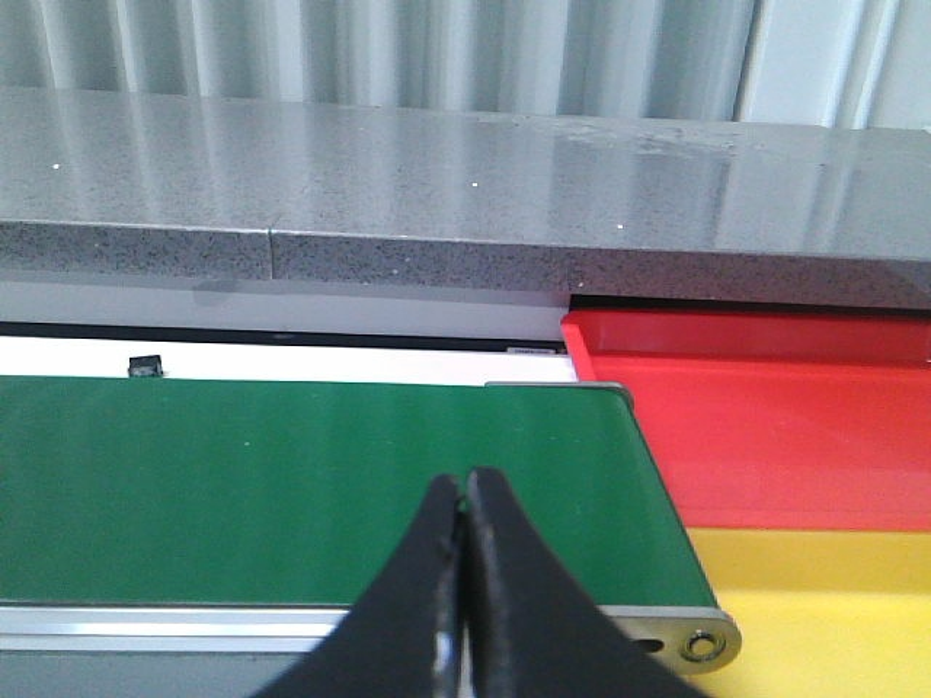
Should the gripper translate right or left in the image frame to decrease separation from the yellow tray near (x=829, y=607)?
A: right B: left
A

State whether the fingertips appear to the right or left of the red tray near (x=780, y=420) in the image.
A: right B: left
B

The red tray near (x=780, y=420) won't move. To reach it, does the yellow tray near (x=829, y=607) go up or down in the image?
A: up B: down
A

